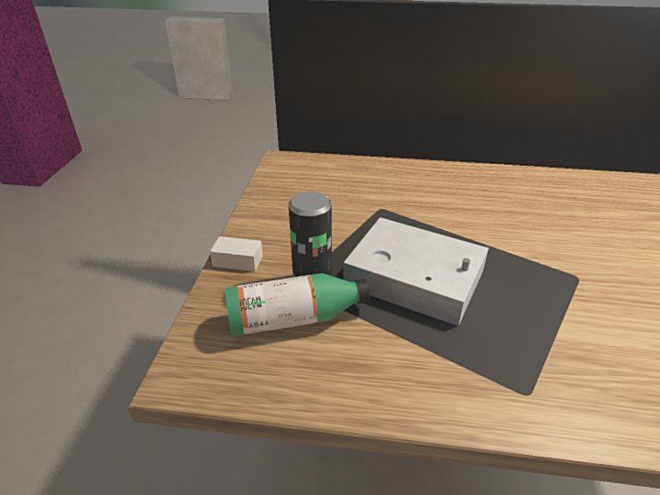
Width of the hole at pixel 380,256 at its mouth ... 2.7 cm
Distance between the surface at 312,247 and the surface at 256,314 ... 10.8 cm
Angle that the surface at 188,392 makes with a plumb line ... 90°
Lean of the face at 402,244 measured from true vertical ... 90°
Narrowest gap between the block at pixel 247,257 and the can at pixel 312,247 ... 6.0 cm
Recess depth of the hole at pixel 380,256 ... 0.5 cm
